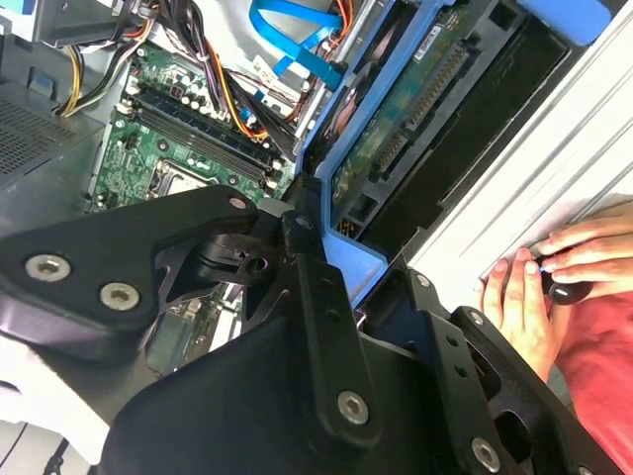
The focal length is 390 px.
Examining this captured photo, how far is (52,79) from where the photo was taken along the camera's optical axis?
365 mm

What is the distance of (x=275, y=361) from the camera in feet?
0.25

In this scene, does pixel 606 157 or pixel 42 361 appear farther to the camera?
pixel 606 157

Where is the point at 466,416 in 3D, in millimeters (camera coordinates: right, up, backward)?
(29, -35, -75)

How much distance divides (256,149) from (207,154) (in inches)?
1.95

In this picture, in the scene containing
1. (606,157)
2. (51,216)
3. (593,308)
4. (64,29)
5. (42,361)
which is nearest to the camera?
(42,361)

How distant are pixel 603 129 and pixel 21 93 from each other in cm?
56.1

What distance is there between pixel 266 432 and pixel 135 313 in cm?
3.0

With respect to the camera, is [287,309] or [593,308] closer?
[287,309]

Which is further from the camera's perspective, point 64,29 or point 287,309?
point 64,29

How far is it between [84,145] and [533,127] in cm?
43.4

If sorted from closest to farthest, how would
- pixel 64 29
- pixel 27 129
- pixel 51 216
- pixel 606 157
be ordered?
1. pixel 64 29
2. pixel 27 129
3. pixel 51 216
4. pixel 606 157

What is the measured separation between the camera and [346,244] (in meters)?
0.13

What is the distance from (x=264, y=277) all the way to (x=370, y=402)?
0.172 ft

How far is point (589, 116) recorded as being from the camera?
379mm

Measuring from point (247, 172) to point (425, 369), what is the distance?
331 mm

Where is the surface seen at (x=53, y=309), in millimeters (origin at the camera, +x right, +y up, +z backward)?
(-41, -12, -61)

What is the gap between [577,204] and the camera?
0.43m

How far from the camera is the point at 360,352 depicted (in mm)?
77

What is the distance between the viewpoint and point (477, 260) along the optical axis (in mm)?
473

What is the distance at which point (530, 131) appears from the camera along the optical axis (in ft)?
1.28

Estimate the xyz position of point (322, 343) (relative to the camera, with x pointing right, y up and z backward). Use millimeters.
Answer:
(1, -21, -74)

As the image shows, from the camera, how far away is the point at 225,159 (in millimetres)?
386
